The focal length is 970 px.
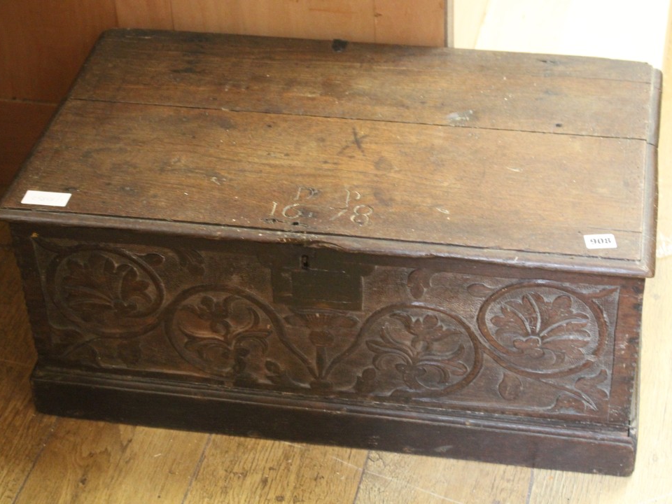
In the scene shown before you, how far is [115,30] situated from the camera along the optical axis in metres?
1.74

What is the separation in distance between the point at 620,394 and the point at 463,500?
29 cm

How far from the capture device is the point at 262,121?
153 centimetres

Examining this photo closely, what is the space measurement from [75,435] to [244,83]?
0.65 metres

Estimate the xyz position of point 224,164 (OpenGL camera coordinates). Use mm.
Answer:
(-168, 132, -1460)

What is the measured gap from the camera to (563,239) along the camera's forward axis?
132 cm

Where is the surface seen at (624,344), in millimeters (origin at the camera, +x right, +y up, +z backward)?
(410, -132, -1380)

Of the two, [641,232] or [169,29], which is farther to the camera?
[169,29]

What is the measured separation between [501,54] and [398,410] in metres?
0.62

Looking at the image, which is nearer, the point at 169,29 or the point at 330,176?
the point at 330,176

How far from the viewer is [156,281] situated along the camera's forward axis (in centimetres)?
145

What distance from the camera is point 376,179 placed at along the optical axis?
1423 mm

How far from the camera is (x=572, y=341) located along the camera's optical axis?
4.58 feet

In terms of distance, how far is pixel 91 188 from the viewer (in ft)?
4.68

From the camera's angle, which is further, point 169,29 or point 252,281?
point 169,29

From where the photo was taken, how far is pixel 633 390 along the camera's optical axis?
4.92 ft

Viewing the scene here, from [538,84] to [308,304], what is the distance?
0.53 meters

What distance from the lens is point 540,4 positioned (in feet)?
6.55

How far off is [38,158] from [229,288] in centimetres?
36

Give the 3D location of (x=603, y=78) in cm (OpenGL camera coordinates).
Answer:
(44, 28, -158)

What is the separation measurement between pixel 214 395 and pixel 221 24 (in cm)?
66
